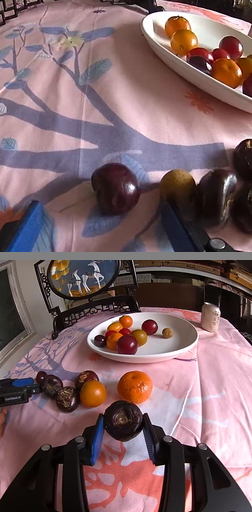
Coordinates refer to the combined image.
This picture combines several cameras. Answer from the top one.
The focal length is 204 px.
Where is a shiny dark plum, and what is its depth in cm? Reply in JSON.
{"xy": [115, 188], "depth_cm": 10.7}
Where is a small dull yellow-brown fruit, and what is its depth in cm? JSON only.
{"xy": [177, 185], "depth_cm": 11.4}
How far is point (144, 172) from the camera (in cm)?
13.9
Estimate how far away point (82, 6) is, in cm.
36.0
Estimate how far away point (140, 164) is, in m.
0.143
